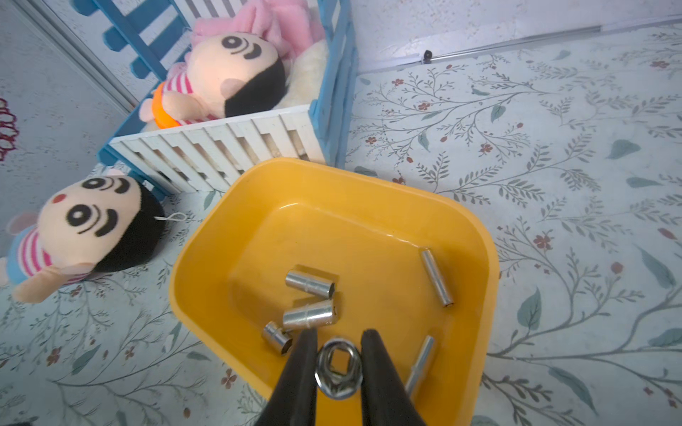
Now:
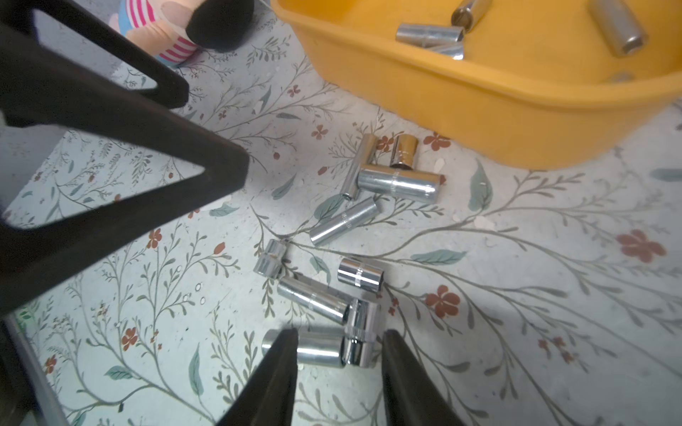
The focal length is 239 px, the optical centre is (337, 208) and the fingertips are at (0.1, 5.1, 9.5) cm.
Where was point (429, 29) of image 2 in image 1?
[309, 280]
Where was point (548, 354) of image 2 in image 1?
out of view
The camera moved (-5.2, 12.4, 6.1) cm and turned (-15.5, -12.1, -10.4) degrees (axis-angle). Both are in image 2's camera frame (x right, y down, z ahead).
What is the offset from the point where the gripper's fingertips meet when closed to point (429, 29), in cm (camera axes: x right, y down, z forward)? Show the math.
Same point in image 1: (309, 280)
Lens distortion: small, but non-square pixels can throw off triangulation
Depth: about 17.8 cm
Right of the camera: about 6.9 cm
Down from the camera: about -12.5 cm
From the fingertips = (right, down, depth) - fingertips = (6.9, -12.5, 17.8) - (0.1, 5.1, 9.5) = (6.8, -17.6, 8.3) cm
Between the fingers? no
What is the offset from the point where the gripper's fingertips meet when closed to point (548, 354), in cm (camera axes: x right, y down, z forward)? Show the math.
Same point in image 1: out of view, so can't triangulate
Depth: about 10.7 cm
Right of the camera: about 9.5 cm
Down from the camera: about 6.1 cm
From the fingertips = (right, down, depth) - fingertips = (9.5, 6.1, 10.7) - (0.1, 5.1, 9.5) = (9.4, 1.0, 1.2) cm
Between the fingers? no
